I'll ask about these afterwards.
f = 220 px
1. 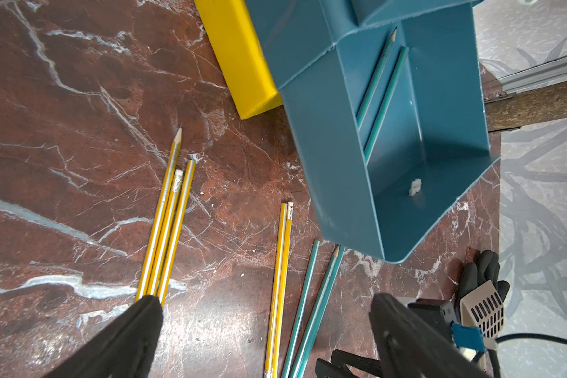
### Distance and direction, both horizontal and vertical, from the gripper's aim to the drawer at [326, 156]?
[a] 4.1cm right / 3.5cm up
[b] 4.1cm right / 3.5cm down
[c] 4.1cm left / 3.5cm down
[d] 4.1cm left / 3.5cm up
[a]

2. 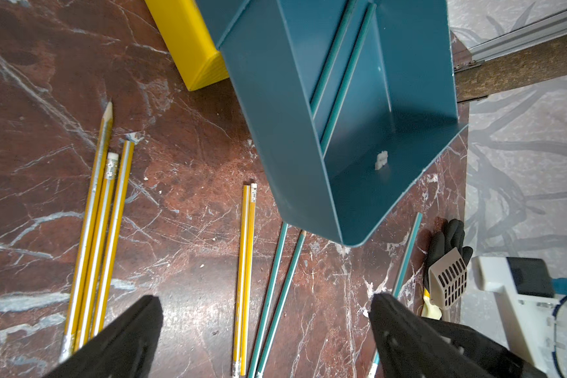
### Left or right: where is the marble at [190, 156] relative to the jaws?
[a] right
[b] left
[b]

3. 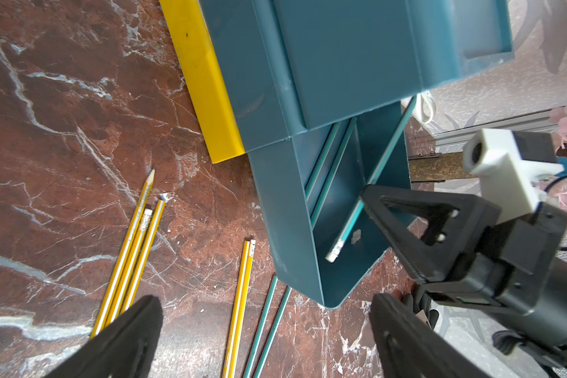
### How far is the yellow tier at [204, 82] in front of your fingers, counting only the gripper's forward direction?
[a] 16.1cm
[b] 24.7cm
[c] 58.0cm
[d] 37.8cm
[a]

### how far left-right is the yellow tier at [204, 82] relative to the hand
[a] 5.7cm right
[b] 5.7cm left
[b]

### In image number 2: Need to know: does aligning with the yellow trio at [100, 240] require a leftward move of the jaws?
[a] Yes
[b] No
[a]

